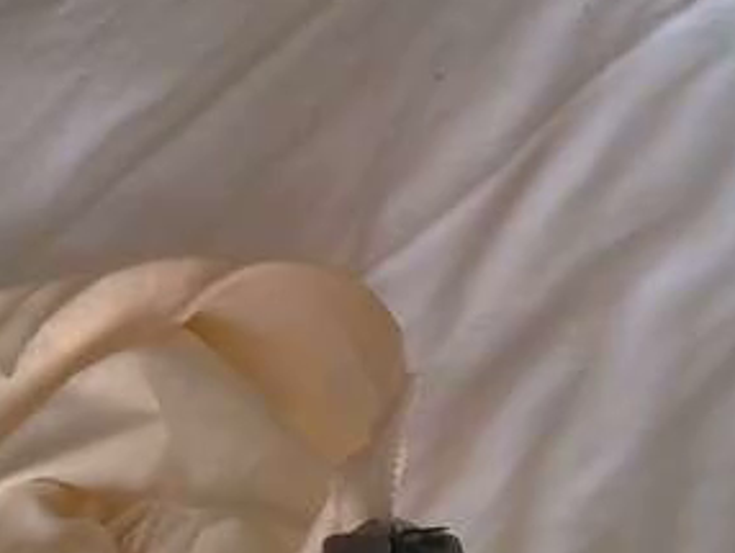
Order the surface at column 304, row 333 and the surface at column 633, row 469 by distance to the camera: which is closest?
surface at column 633, row 469
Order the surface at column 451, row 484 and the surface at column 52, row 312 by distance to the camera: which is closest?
surface at column 451, row 484
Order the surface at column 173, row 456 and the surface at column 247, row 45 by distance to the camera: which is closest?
surface at column 173, row 456
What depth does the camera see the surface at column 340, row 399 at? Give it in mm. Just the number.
370
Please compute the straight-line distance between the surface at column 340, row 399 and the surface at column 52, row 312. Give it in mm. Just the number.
146
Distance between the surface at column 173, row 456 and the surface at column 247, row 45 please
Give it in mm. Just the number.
270
